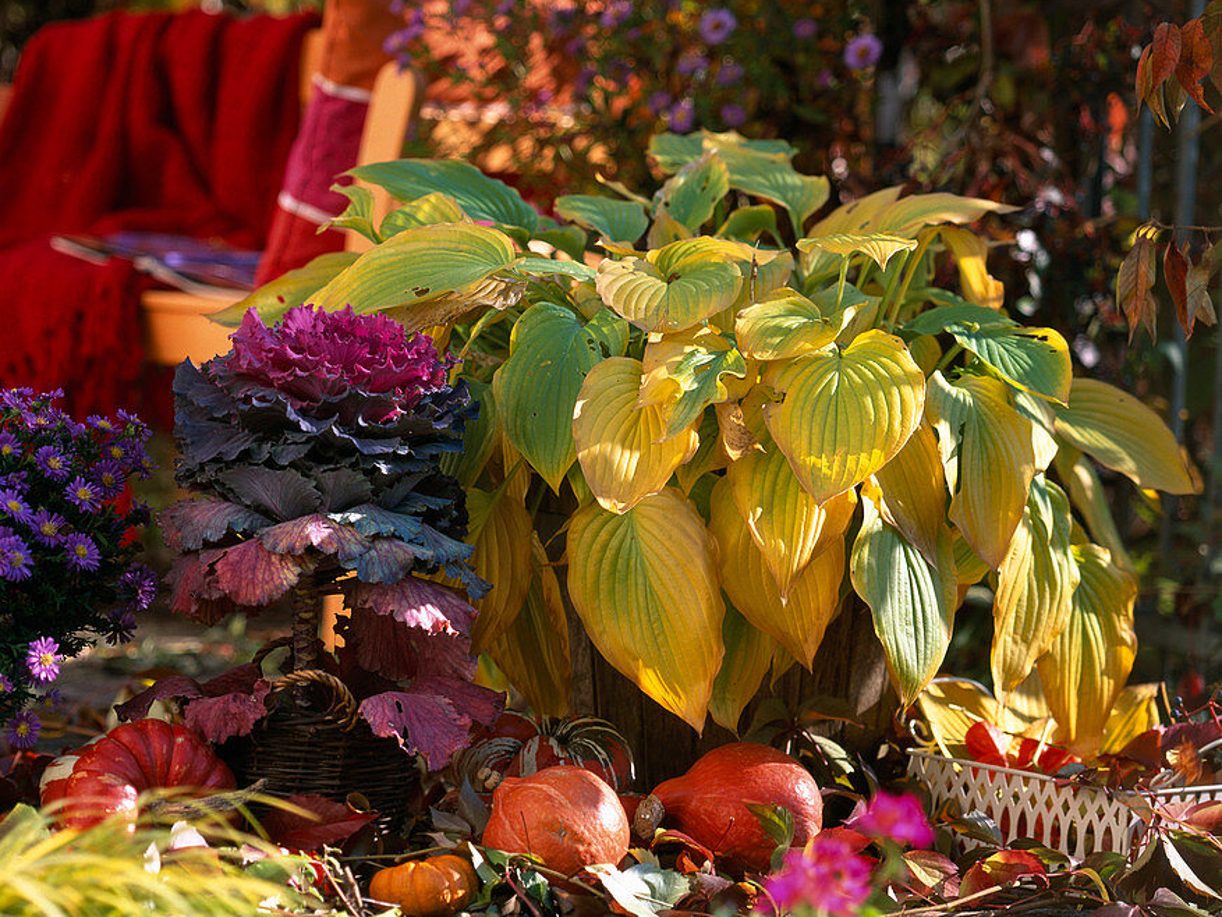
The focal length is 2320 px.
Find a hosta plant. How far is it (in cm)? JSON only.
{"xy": [757, 431], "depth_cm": 228.9}
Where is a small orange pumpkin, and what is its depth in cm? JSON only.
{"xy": [559, 818], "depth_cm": 213.4}
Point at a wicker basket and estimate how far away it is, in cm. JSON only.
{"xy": [326, 750], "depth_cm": 224.8}
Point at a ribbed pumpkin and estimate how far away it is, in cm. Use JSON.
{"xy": [135, 771], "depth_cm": 217.4}
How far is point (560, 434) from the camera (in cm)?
227.8
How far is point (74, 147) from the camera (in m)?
3.977
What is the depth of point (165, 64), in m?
4.024
